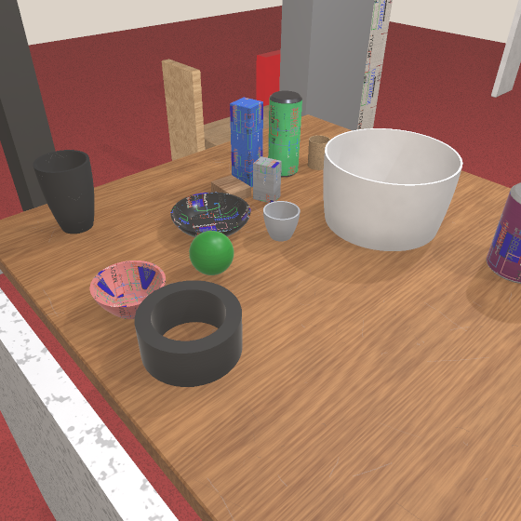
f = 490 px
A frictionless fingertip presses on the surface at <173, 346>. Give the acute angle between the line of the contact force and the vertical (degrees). Approx. 0 degrees
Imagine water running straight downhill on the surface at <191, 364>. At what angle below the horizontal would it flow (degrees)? Approx. 90 degrees
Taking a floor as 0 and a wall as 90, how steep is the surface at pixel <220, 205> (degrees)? Approx. 45 degrees
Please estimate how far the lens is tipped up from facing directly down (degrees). Approx. 53 degrees
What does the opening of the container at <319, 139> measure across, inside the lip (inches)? Approx. 1.4 inches
